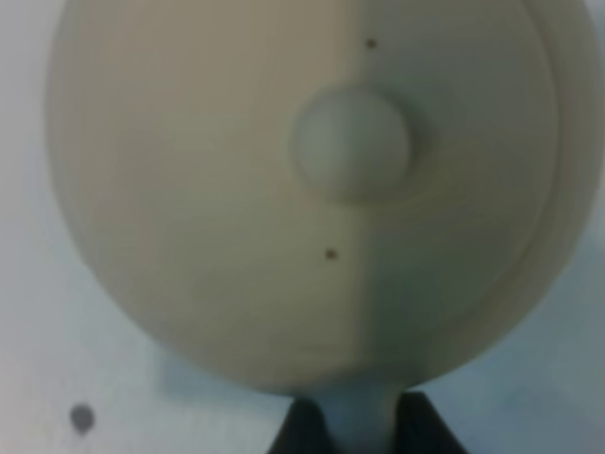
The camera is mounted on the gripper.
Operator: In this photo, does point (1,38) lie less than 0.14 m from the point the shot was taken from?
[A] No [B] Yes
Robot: [A]
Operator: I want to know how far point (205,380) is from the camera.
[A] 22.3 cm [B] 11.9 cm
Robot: [A]
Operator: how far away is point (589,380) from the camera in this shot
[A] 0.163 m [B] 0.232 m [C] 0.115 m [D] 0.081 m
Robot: [B]
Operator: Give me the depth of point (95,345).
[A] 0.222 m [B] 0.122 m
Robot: [A]
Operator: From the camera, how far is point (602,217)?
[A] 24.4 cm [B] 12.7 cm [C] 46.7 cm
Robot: [A]
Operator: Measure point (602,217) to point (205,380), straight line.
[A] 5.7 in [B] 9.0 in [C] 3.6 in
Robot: [A]
